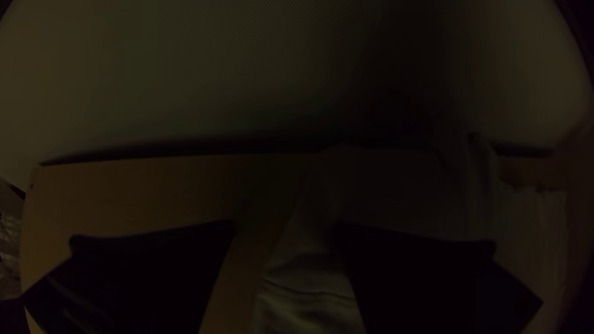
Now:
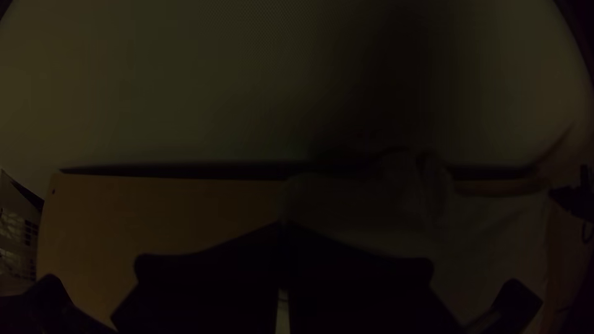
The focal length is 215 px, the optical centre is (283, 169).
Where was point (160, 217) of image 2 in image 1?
[115, 203]
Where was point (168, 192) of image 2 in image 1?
[125, 173]
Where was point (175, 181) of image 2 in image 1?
[132, 160]
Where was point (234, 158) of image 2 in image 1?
[197, 129]
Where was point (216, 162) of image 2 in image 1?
[178, 136]
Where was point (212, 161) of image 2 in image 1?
[174, 134]
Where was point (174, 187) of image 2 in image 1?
[130, 167]
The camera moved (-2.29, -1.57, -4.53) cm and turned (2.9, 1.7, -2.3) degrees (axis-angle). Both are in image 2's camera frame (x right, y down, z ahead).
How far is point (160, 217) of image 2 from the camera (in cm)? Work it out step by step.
Same point in image 1: (115, 203)
Lens distortion: too large to triangulate
Depth by eye ≈ 16.5 cm
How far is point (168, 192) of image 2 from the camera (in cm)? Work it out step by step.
Same point in image 1: (125, 173)
Lens distortion: too large to triangulate
Depth by eye ≈ 17.6 cm
